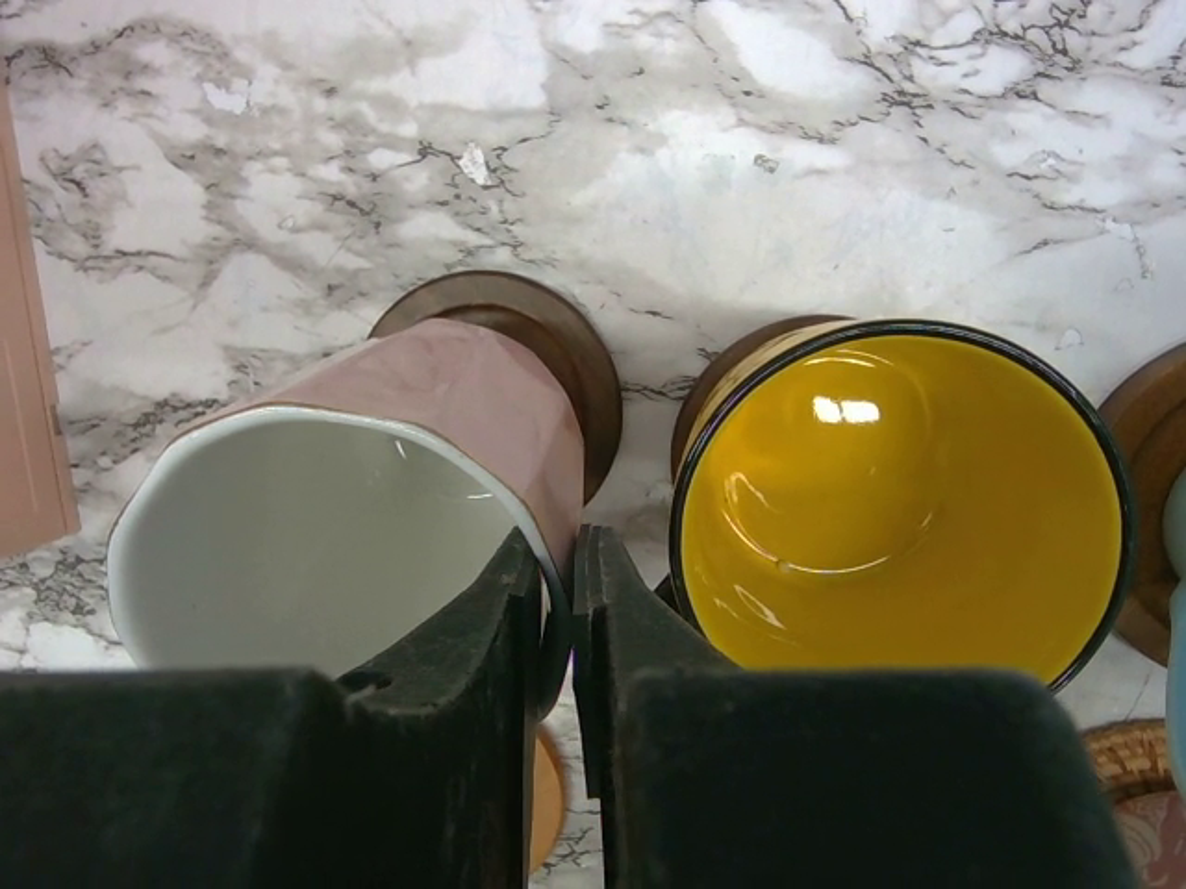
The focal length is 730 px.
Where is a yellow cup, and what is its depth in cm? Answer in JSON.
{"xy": [892, 500], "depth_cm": 22.2}
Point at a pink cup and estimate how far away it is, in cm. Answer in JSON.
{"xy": [334, 500], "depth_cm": 17.2}
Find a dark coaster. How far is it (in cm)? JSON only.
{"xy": [556, 325], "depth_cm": 23.1}
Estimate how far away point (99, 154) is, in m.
0.24
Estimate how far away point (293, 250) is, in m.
0.24
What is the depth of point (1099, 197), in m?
0.21
